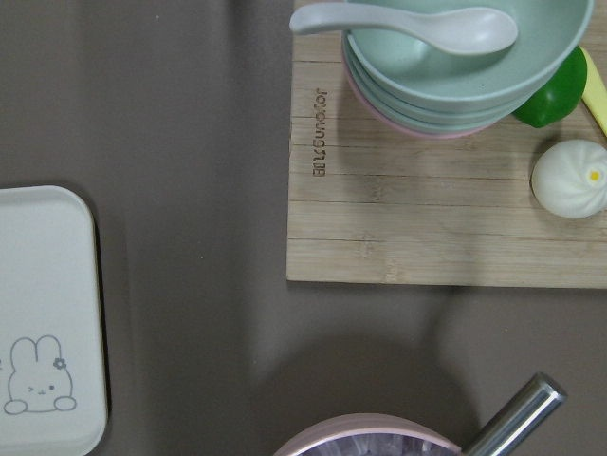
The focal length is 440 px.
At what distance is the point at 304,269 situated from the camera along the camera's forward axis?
351 millimetres

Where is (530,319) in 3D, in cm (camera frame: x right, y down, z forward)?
(18.8, 7.7, 36.4)

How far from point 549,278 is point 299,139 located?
23.1 cm

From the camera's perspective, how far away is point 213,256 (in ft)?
1.196

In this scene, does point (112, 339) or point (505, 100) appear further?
point (112, 339)

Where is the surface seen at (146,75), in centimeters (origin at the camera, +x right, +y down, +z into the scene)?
(-13.3, -12.7, 36.8)

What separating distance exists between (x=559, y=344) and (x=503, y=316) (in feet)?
0.170

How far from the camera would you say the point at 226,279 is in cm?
36.4

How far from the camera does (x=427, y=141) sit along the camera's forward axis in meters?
0.353

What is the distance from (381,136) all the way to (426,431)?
21.7cm

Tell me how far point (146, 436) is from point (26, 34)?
351 millimetres

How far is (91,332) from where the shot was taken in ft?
1.187

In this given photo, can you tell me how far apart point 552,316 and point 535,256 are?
0.182 feet

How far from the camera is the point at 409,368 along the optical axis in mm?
363

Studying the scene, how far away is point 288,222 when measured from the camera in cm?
35.2

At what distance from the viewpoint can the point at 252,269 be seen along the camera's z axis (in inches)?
14.34

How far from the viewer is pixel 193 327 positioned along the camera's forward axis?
14.29 inches

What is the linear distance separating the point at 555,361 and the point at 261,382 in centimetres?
24.4

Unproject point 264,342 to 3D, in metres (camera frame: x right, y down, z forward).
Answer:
(-0.034, 0.096, 0.363)

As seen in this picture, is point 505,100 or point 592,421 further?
point 592,421

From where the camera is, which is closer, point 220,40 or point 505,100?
point 505,100
